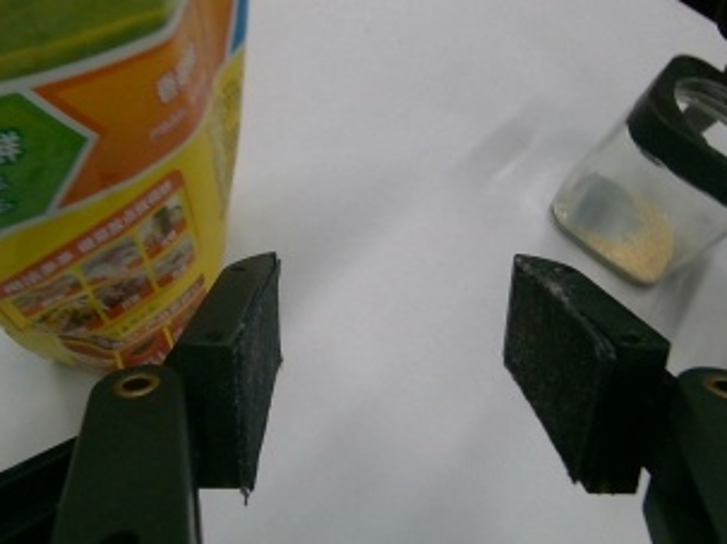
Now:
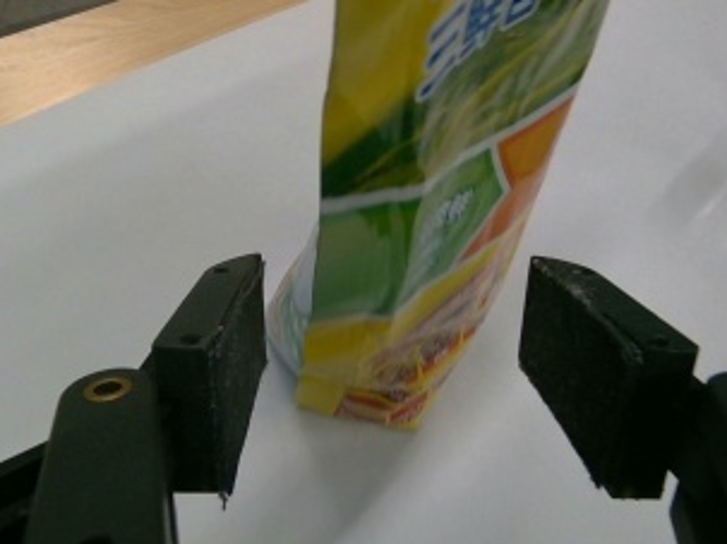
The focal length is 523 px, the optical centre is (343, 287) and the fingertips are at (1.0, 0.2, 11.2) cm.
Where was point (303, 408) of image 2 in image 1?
[58, 364]
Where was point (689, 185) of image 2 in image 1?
[494, 148]
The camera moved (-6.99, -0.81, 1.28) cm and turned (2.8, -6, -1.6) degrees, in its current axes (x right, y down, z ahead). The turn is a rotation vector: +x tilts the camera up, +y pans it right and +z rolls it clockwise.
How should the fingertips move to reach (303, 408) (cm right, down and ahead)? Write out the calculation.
In image 1: (58, 364)
Lens distortion: small
With the camera's turn undone = (58, 364) rotated by (-2.8, 6, 1.6) degrees = (121, 379)
Disparity in x = 121 − 303 = -182 px
Pixels from centre = 121 − 343 = -222 px
Depth = (focal length × move right − pixels from centre × move ahead) ÷ disparity = (523 × (-6.99) − (-222) × 1.28) ÷ (-182) = (-3655.77 − (-284.16)) ÷ (-182) = -3371.61 ÷ (-182) = 18.5 cm
Right of the camera = (x − centre x) × depth ÷ focal length = (303 − 343) × 18.5 ÷ 523 = -1.4 cm
Down from the camera = (y − centre y) × depth ÷ focal length = (408 − 287) × 18.5 ÷ 523 = 4.3 cm
From the fingertips = (right, down, depth) − fingertips = (-1.4, 4.3, 18.5) − (1.0, 0.2, 11.2) = (-2.4, 4.1, 7.3) cm
Between the fingers? no
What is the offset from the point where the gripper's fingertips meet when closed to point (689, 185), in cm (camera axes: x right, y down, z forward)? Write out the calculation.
In image 1: (494, 148)
Lens distortion: small
With the camera's turn undone = (494, 148) rotated by (-2.8, 6, 1.6) degrees = (557, 176)
Disparity in x = 557 − 689 = -132 px
Pixels from centre = 557 − 343 = 214 px
Depth = (focal length × move right − pixels from centre × move ahead) ÷ disparity = (523 × (-6.99) − 214 × 1.28) ÷ (-132) = (-3655.77 − 273.92) ÷ (-132) = -3929.69 ÷ (-132) = 29.8 cm
Right of the camera ≈ 20.0 cm
Down from the camera ≈ -5.9 cm
From the fingertips = (right, down, depth) − fingertips = (20.0, -5.9, 29.8) − (1.0, 0.2, 11.2) = (19.0, -6.1, 18.6) cm
Between the fingers? no
